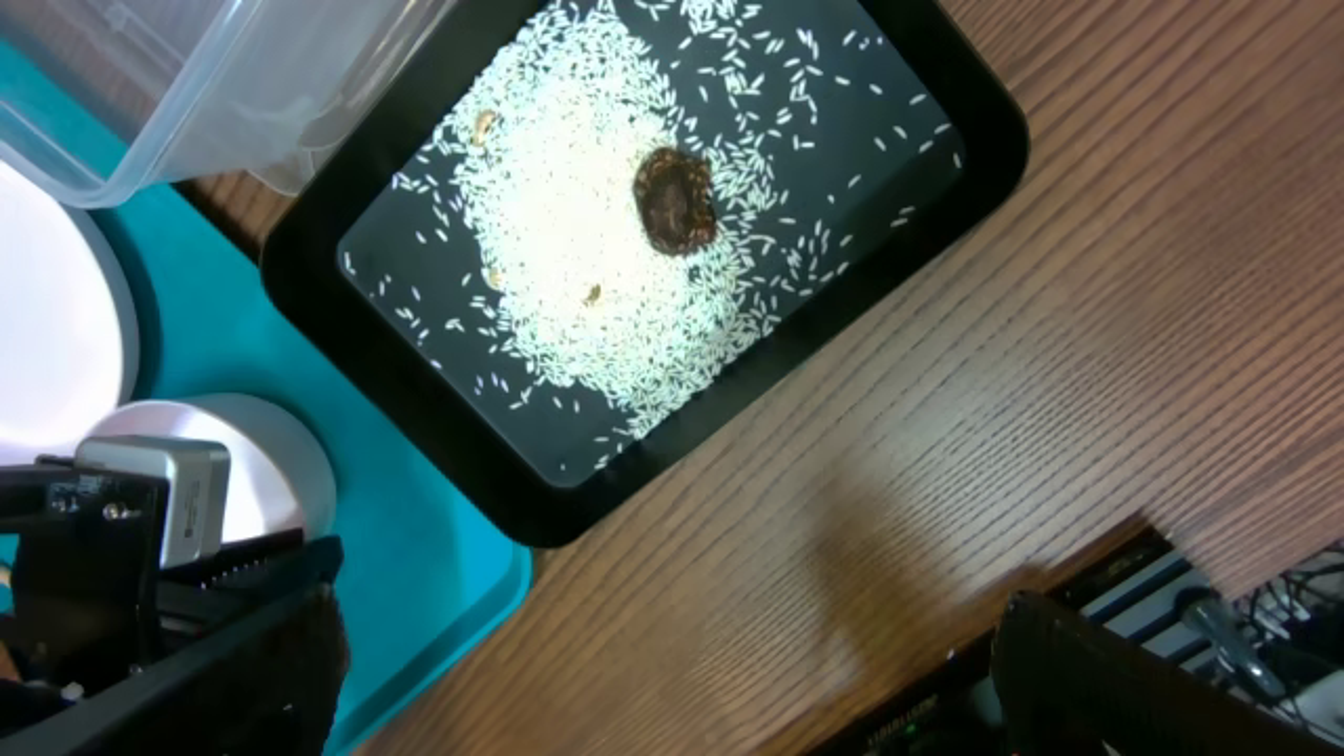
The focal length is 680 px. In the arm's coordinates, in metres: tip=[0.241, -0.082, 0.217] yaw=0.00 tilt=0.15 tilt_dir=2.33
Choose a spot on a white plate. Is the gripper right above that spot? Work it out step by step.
White plate: pixel (68, 307)
Spot straight below the gripper: (719, 295)
Error right in the image ≈ -0.328 m
Error up in the image ≈ -0.013 m
Image right, in the arm's axes = (cos(yaw), sin(yaw)) = (cos(0.00), sin(0.00)) = (1.000, 0.000)
Image up, in the arm's axes = (-sin(yaw), cos(yaw)) = (0.000, 1.000)
Move = error right × image right + error up × image up = -0.328 × (1.000, 0.000) + (-0.013) × (0.000, 1.000) = (-0.328, -0.013) m
Target = tip + move = (0.241, -0.082) + (-0.328, -0.013) = (-0.087, -0.095) m
Distance to move = √((-0.328)² + (-0.013)²) = 0.328 m
Lined up (within 0.02 m)? 0.328 ≥ 0.02, so no
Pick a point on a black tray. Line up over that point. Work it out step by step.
Black tray: pixel (484, 442)
Spot straight below the gripper: (719, 295)
Error right in the image ≈ -0.115 m
Error up in the image ≈ -0.077 m
Image right, in the arm's axes = (cos(yaw), sin(yaw)) = (cos(0.00), sin(0.00)) = (1.000, 0.000)
Image up, in the arm's axes = (-sin(yaw), cos(yaw)) = (0.000, 1.000)
Move = error right × image right + error up × image up = -0.115 × (1.000, 0.000) + (-0.077) × (0.000, 1.000) = (-0.115, -0.077) m
Target = tip + move = (0.241, -0.082) + (-0.115, -0.077) = (0.126, -0.159) m
Distance to move = √((-0.115)² + (-0.077)²) = 0.138 m
Lined up before moving (within 0.02 m)? 0.138 ≥ 0.02, so no
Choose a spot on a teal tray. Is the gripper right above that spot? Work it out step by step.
Teal tray: pixel (435, 574)
Spot straight below the gripper: (719, 295)
Error right in the image ≈ -0.153 m
Error up in the image ≈ -0.162 m
Image right, in the arm's axes = (cos(yaw), sin(yaw)) = (cos(0.00), sin(0.00)) = (1.000, 0.000)
Image up, in the arm's axes = (-sin(yaw), cos(yaw)) = (0.000, 1.000)
Move = error right × image right + error up × image up = -0.153 × (1.000, 0.000) + (-0.162) × (0.000, 1.000) = (-0.153, -0.162) m
Target = tip + move = (0.241, -0.082) + (-0.153, -0.162) = (0.088, -0.244) m
Distance to move = √((-0.153)² + (-0.162)²) = 0.223 m
Lined up (within 0.02 m)? 0.223 ≥ 0.02, so no
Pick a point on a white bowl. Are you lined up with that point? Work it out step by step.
White bowl: pixel (282, 481)
Spot straight below the gripper: (719, 295)
Error right in the image ≈ -0.202 m
Error up in the image ≈ -0.087 m
Image right, in the arm's axes = (cos(yaw), sin(yaw)) = (cos(0.00), sin(0.00)) = (1.000, 0.000)
Image up, in the arm's axes = (-sin(yaw), cos(yaw)) = (0.000, 1.000)
Move = error right × image right + error up × image up = -0.202 × (1.000, 0.000) + (-0.087) × (0.000, 1.000) = (-0.202, -0.087) m
Target = tip + move = (0.241, -0.082) + (-0.202, -0.087) = (0.039, -0.169) m
Distance to move = √((-0.202)² + (-0.087)²) = 0.220 m
Lined up (within 0.02 m)? 0.220 ≥ 0.02, so no
